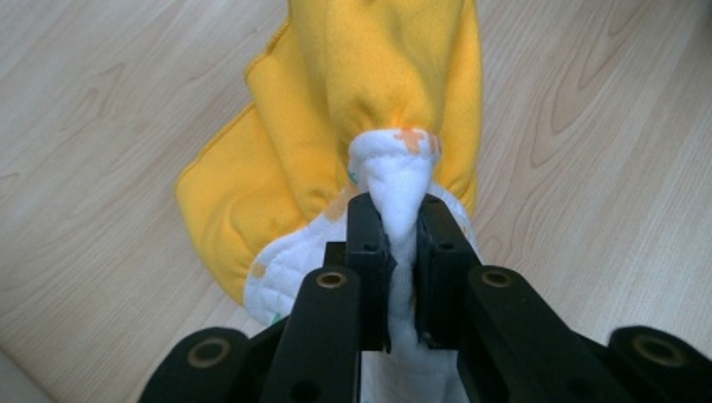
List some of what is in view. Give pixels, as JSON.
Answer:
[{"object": "yellow cloth", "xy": [370, 93]}]

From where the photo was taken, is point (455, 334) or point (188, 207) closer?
point (455, 334)

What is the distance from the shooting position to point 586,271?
212mm

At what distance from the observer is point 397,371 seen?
0.303 feet

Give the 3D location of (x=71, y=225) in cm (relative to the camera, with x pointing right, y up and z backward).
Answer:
(-17.8, -1.5, -22.6)

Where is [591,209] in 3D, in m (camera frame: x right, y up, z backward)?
(0.144, -0.004, -0.221)

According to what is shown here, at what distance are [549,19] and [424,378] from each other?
0.269m

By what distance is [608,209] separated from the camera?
22.1cm

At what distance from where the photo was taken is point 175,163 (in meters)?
0.234

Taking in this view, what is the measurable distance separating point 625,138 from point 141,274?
1.027 ft

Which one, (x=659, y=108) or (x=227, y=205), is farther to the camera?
(x=659, y=108)

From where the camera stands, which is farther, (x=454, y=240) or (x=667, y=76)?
(x=667, y=76)

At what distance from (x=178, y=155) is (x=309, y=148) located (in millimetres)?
140

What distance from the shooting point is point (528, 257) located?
0.215m

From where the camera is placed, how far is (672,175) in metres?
0.225

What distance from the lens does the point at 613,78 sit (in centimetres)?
24.3

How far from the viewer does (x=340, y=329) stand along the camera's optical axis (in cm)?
6.0

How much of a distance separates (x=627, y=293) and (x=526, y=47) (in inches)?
6.65
